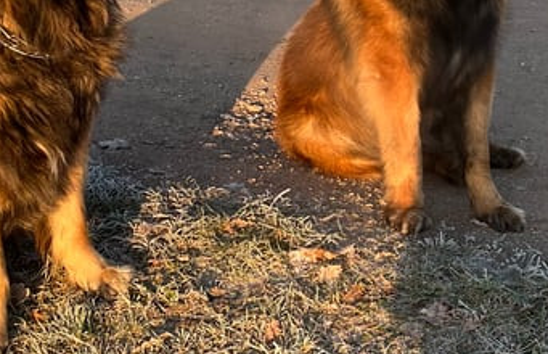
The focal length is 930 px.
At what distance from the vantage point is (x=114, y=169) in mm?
5055

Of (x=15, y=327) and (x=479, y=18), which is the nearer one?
(x=15, y=327)

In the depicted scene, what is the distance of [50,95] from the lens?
10.9 ft

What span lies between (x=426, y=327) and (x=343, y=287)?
422 mm

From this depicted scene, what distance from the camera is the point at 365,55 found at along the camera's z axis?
449 centimetres

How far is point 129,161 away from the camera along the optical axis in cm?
524

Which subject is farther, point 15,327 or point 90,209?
point 90,209

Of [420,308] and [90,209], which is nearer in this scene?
[420,308]

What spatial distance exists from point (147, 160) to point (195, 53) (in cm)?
194

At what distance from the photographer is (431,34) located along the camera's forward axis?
173 inches

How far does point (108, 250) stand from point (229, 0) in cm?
462

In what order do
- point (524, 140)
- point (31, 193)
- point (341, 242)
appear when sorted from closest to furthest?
point (31, 193) → point (341, 242) → point (524, 140)

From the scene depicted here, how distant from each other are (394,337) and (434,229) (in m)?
1.11

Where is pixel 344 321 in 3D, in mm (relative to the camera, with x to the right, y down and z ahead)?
(273, 558, 3725)

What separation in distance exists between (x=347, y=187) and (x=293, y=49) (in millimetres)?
846

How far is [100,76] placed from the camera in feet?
11.5

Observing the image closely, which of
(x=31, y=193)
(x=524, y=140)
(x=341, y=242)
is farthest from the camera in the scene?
(x=524, y=140)

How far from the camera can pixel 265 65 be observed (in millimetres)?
6946

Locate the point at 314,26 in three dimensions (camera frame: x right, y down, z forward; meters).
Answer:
(0.22, -0.82, 5.05)

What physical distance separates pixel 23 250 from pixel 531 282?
2.19 m

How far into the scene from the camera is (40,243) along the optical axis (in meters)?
3.89

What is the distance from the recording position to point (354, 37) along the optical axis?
4.56 metres

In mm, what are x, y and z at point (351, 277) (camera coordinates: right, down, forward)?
(325, 424, 4041)
